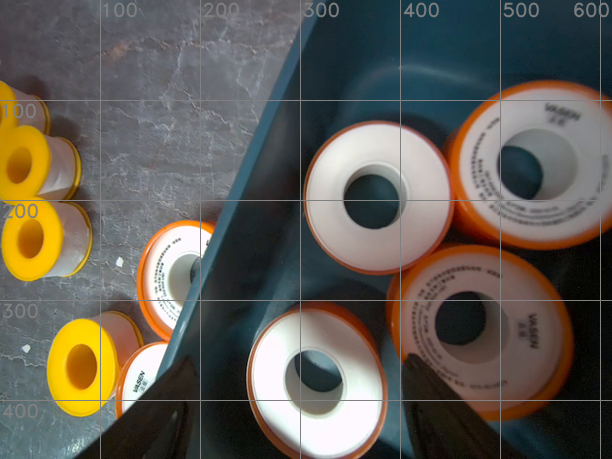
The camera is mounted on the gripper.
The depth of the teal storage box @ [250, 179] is 10.5 centimeters.
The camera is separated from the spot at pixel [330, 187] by 13.1 centimeters.
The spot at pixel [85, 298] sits 19.7 centimeters from the camera.
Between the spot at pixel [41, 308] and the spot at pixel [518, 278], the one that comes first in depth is the spot at pixel [518, 278].
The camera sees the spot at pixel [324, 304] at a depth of 14.7 centimeters.
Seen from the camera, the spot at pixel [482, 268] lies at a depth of 11.9 centimeters.
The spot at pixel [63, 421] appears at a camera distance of 19.6 centimeters.
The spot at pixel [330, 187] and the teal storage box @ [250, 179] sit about 4.3 centimeters from each other.
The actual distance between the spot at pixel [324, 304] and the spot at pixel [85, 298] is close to 19.2 centimeters.
